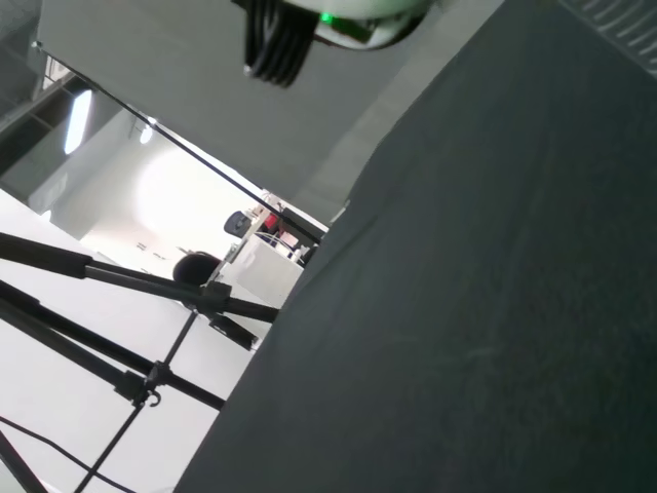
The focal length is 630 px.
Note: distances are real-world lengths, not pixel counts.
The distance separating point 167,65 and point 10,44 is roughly 3.94 metres.
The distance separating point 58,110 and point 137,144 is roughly 1.19 metres.
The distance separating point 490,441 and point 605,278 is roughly 0.06 metres.
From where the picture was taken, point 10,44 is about 5.18 metres away.
